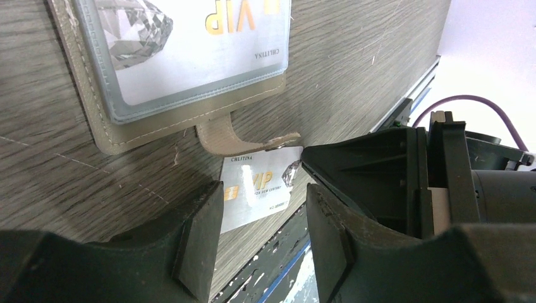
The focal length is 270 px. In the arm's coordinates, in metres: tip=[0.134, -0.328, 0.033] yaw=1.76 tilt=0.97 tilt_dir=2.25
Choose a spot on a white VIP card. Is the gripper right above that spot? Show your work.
White VIP card: at (257, 173)
Going straight down, the gripper lands at: (237, 174)
Gap right in the image ≈ 0.018 m
Gap up in the image ≈ -0.008 m
Image right, in the arm's axes = (cos(yaw), sin(yaw)) = (cos(1.76), sin(1.76)) = (-0.188, 0.982)
Image up, in the arm's axes = (-sin(yaw), cos(yaw)) = (-0.982, -0.188)
Move = gap right × image right + gap up × image up = 0.018 × (-0.188, 0.982) + (-0.008) × (-0.982, -0.188) = (0.004, 0.019) m
Goal = tip + move = (0.134, -0.328) + (0.004, 0.019) = (0.138, -0.309) m
Distance to move = √(0.004² + 0.019²) = 0.019 m
Lined up (within 0.02 m)? 0.019 < 0.02, so yes
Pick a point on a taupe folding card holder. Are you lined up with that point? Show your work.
Taupe folding card holder: at (176, 61)
Going straight down, the gripper lands at: (237, 174)
Gap right in the image ≈ -0.039 m
Gap up in the image ≈ 0.070 m
Image right, in the arm's axes = (cos(yaw), sin(yaw)) = (cos(1.76), sin(1.76)) = (-0.188, 0.982)
Image up, in the arm's axes = (-sin(yaw), cos(yaw)) = (-0.982, -0.188)
Move = gap right × image right + gap up × image up = -0.039 × (-0.188, 0.982) + 0.070 × (-0.982, -0.188) = (-0.061, -0.051) m
Goal = tip + move = (0.134, -0.328) + (-0.061, -0.051) = (0.073, -0.379) m
Distance to move = √((-0.061)² + (-0.051)²) = 0.080 m
Lined up (within 0.02 m)? 0.080 ≥ 0.02, so no
